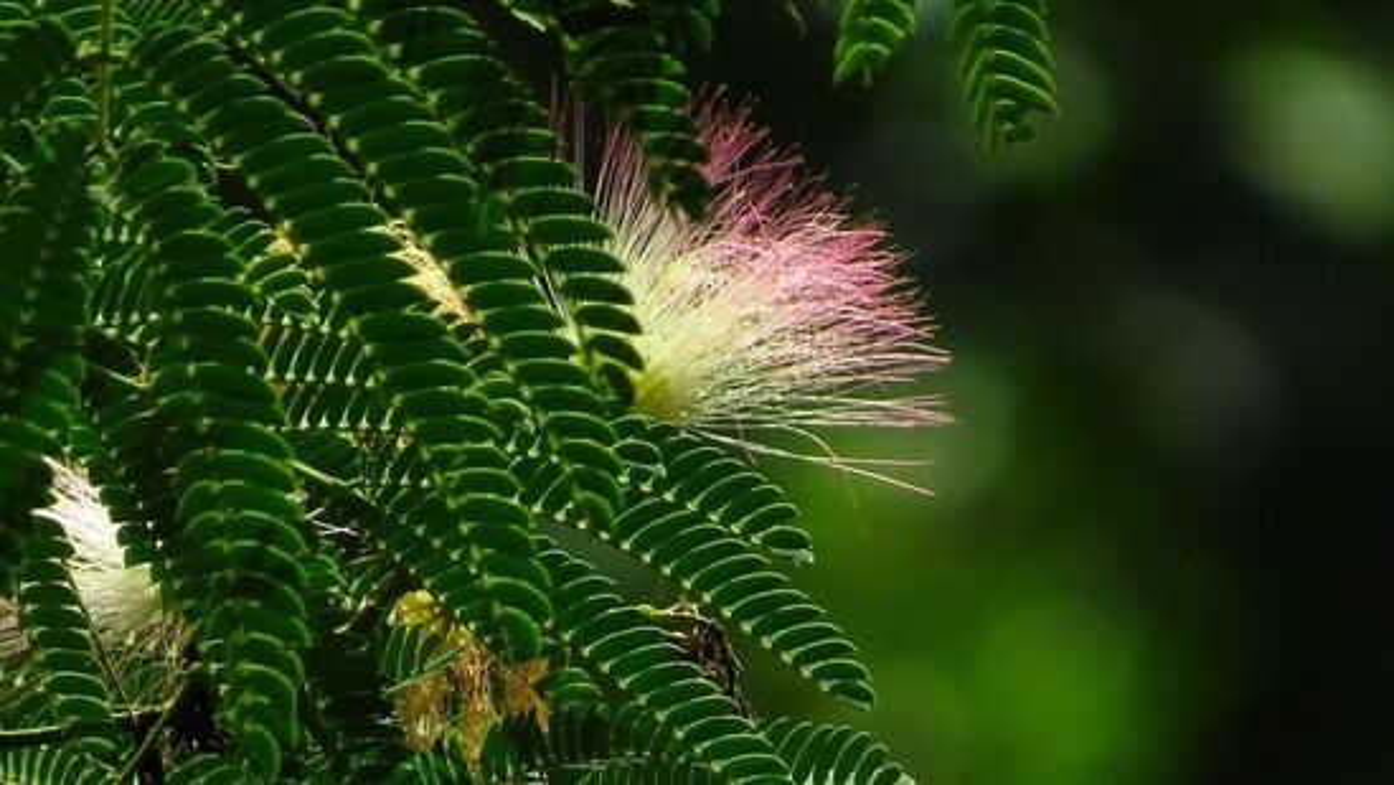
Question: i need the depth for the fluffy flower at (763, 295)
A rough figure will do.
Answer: Maybe 52 cm.

